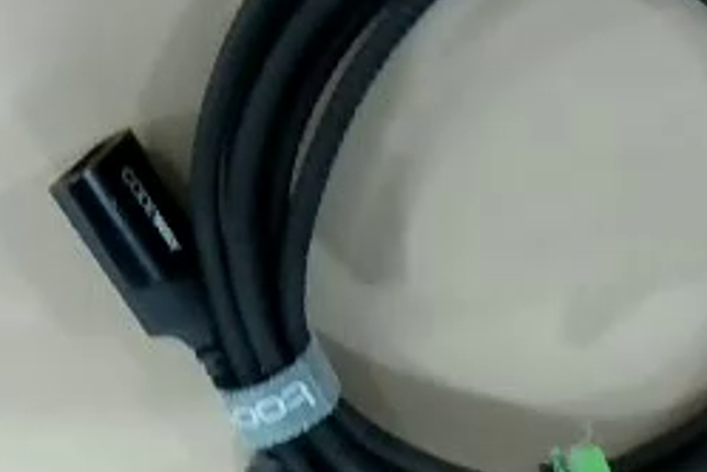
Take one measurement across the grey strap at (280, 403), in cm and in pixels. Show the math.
Actual size ≈ 1.9 cm
Edge pixels: (236, 431), (333, 372)
Apparent size = √((333 - 236)² + (431 - 372)²) = 114 px
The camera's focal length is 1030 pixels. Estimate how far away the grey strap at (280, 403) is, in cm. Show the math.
Distance = focal length · actual size / apparent size = 1030 · 1.9 / 114 = 17.2 cm
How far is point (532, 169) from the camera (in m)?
0.170
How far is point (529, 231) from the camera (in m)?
0.174
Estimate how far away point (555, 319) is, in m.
0.180
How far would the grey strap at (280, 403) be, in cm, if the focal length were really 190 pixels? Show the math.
Distance = focal length · actual size / apparent size = 190 · 1.9 / 114 = 3.2 cm
